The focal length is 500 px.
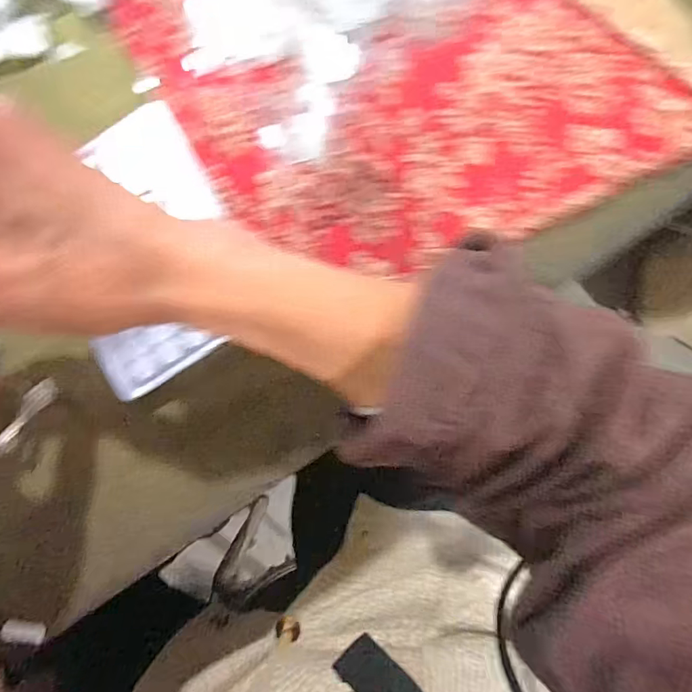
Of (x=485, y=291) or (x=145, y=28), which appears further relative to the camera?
(x=145, y=28)

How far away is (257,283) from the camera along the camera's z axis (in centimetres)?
17.8

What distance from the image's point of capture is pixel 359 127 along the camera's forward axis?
264 millimetres

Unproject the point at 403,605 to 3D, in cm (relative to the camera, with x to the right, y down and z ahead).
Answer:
(3.7, 18.4, 36.0)

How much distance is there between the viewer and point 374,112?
26.5 centimetres

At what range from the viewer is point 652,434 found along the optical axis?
8.11 inches

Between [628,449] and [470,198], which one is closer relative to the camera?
[628,449]

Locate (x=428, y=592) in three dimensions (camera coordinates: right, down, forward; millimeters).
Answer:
(55, 172, 357)

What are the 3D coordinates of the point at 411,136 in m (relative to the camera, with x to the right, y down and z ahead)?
(0.031, -0.107, 0.266)

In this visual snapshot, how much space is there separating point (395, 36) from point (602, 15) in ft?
0.321

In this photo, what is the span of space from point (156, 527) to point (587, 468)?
204mm

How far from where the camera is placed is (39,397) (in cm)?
24.8

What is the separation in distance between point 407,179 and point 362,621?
300 mm

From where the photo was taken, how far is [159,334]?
0.255 metres

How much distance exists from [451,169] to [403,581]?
27.5cm

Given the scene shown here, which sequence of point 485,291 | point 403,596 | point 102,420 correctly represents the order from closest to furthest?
point 485,291, point 102,420, point 403,596

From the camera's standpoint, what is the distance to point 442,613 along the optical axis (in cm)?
35.9

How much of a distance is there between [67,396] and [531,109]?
0.283 m

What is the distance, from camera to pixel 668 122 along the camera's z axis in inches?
10.49

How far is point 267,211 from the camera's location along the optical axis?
0.849ft

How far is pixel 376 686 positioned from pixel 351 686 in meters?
0.018

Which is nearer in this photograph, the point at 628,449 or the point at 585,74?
the point at 628,449

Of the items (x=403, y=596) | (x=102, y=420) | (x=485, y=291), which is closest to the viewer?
(x=485, y=291)
